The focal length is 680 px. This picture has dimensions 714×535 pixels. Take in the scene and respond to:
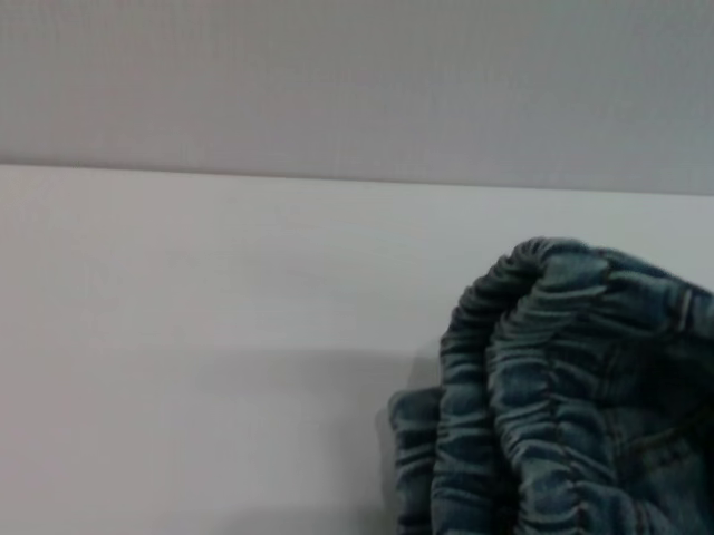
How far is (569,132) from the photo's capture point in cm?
34.1

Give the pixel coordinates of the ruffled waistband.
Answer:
(537, 379)

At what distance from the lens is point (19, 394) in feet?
0.828

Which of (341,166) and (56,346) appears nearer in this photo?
(56,346)

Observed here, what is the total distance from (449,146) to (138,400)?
19.3 centimetres

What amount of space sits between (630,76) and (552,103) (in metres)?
0.036

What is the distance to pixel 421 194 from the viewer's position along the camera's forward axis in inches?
13.89

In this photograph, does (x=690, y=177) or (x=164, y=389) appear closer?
(x=164, y=389)

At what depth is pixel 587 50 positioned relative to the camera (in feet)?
1.013

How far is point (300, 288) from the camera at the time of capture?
30.1 cm

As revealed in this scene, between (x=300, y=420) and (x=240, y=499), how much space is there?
0.037 meters

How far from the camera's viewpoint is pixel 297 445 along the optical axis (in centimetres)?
24.9

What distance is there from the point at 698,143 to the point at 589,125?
0.198ft

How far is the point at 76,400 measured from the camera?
252mm

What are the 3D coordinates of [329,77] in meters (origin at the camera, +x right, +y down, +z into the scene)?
(-0.009, -0.089, 0.314)

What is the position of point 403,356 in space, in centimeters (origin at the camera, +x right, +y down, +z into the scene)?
(2.2, 3.5, 28.0)

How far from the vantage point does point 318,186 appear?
0.350 meters
